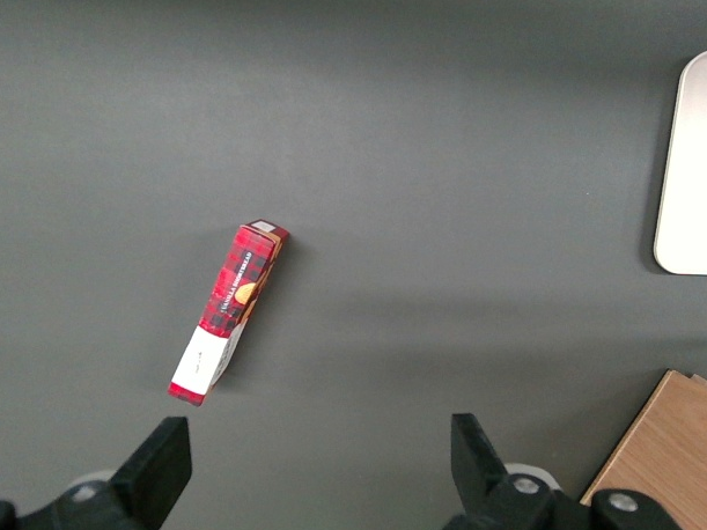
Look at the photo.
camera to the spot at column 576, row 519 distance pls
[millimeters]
94 millimeters
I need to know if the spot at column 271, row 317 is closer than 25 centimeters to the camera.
no
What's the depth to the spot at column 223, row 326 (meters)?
0.484 meters
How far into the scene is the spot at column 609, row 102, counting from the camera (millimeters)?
540 millimeters
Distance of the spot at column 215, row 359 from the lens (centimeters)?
49.7 centimeters
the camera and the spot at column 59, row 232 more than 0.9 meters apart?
no
